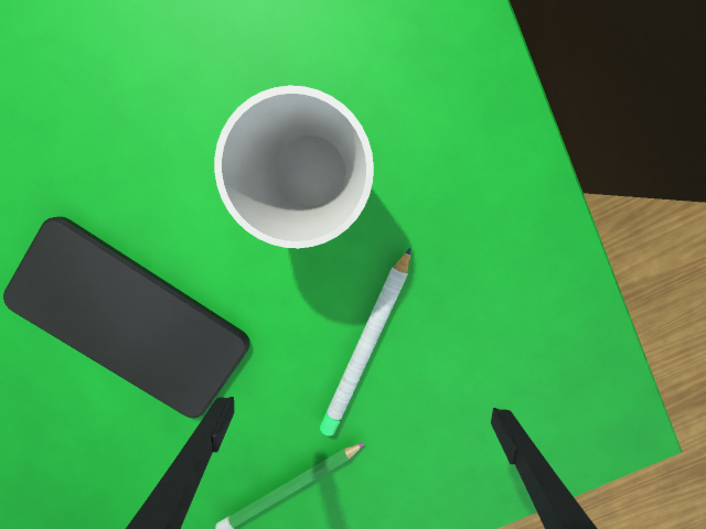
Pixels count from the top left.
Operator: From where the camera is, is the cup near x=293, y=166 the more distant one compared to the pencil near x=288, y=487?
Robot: no
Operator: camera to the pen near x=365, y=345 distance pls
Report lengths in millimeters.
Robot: roughly 270 mm
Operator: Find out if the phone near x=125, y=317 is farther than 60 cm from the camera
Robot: no
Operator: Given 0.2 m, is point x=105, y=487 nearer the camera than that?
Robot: no
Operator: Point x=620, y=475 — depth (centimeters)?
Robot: roughly 30.1 cm
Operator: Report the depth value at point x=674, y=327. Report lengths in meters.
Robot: roughly 1.198 m
